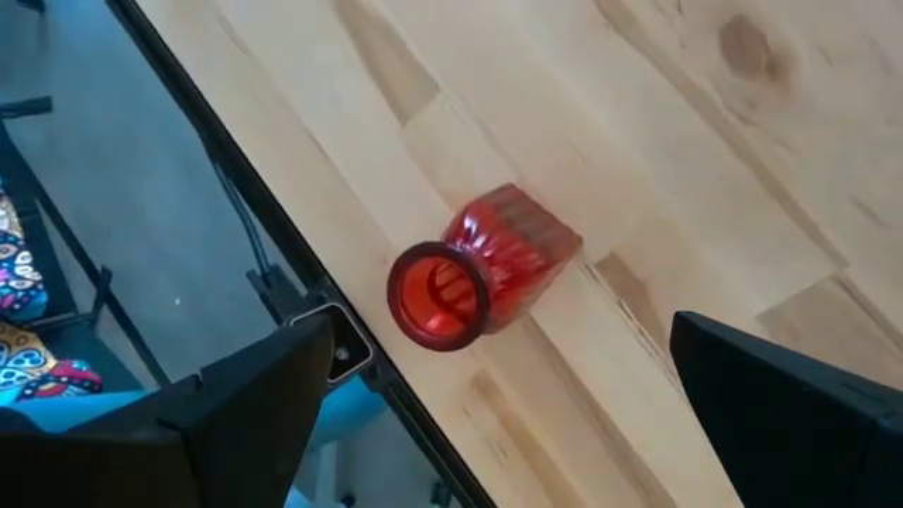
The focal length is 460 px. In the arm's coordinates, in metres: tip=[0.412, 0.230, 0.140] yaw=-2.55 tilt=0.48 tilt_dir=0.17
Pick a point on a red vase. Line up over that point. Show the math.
Red vase: at (469, 280)
Where the gripper would land: (598, 249)
Error right in the image ~ -0.024 m
Error up in the image ~ 0.003 m
Image right, in the arm's axes = (cos(yaw), sin(yaw)) = (cos(-2.55), sin(-2.55)) = (-0.830, -0.558)
Image up, in the arm's axes = (-sin(yaw), cos(yaw)) = (0.558, -0.830)
Move = error right * image right + error up * image up = -0.024 * (-0.830, -0.558) + 0.003 * (0.558, -0.830) = (0.022, 0.011) m
Goal = tip + move = (0.412, 0.230) + (0.022, 0.011) = (0.434, 0.241) m
Length of the move = sqrt(0.022**2 + 0.011**2) = 0.025 m
Already lined up (within 0.02 m)? 0.025 >= 0.02, so no
